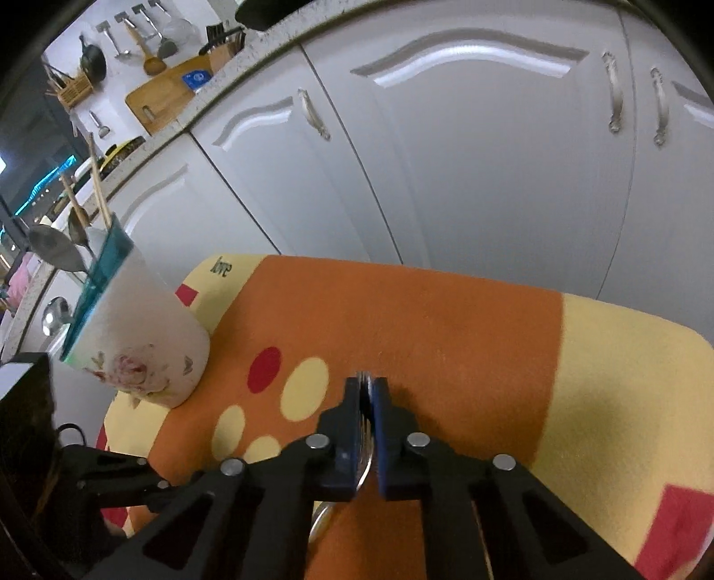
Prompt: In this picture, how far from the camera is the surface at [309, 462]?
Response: 2.7 inches.

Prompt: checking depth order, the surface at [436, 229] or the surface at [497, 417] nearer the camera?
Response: The surface at [497, 417].

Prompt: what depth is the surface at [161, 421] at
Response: 7.7 inches.

